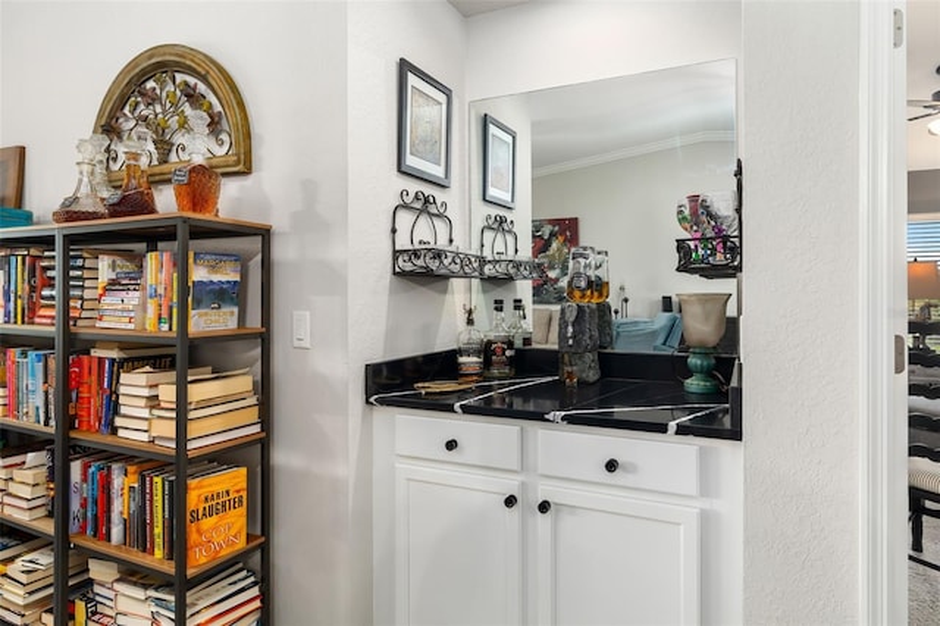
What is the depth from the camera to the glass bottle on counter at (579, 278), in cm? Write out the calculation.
Opposite edges: (582, 246), (578, 303)
True size across the view ≈ 20.0 cm
Apparent size = √((582 - 578)² + (303 - 246)²) = 57 px
Focal length ≈ 610 px
Distance = focal length · true size / apparent size = 610 · 20.0 / 57 = 214.0 cm
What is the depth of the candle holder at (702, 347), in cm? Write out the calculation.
Opposite edges: (703, 292), (701, 394)
True size across the view ≈ 32.2 cm
Apparent size = √((703 - 701)² + (394 - 292)²) = 102 px
Distance = focal length · true size / apparent size = 610 · 32.2 / 102 = 192.6 cm
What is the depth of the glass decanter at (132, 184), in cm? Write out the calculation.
Opposite edges: (126, 140), (138, 216)
True size across the view ≈ 24.3 cm
Apparent size = √((138 - 126)² + (216 - 140)²) = 77 px
Distance = focal length · true size / apparent size = 610 · 24.3 / 77 = 192.5 cm
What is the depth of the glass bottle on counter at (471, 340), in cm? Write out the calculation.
Opposite edges: (472, 308), (469, 381)
True size across the view ≈ 27.8 cm
Apparent size = √((472 - 469)² + (381 - 308)²) = 73 px
Distance = focal length · true size / apparent size = 610 · 27.8 / 73 = 232.3 cm
